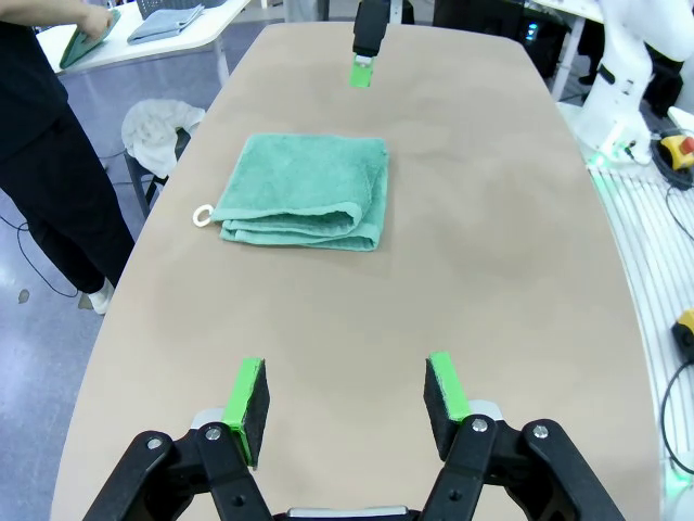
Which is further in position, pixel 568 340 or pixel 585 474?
pixel 568 340

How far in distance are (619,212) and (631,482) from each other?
559 millimetres

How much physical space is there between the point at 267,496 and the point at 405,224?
313 mm

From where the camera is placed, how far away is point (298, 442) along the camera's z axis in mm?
308

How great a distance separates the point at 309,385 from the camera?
33.7 cm

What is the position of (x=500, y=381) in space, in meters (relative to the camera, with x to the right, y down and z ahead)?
(0.143, 0.105, 0.335)

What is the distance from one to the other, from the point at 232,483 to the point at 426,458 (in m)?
0.266

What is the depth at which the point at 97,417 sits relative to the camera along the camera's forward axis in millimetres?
312

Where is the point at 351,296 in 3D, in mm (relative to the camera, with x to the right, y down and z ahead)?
(6, 29, 387)

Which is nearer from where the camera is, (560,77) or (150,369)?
(150,369)

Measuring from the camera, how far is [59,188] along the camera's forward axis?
0.711m

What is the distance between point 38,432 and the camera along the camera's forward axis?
1.078m

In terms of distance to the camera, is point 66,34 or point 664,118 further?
point 66,34

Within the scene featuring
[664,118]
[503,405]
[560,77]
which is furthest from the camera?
[560,77]

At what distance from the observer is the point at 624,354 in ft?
1.116

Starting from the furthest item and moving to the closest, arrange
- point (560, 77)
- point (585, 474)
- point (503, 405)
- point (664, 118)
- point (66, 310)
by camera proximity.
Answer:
1. point (560, 77)
2. point (66, 310)
3. point (664, 118)
4. point (503, 405)
5. point (585, 474)

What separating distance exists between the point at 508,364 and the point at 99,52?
1188 mm

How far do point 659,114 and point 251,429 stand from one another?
4.419 feet

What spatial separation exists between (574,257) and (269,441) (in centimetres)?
38.4

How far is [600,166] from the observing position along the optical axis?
70.5 centimetres

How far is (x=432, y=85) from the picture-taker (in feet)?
2.015

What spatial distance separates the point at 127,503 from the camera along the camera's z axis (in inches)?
2.61

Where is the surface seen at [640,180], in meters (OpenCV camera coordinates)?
(0.665, -0.196, 0.697)
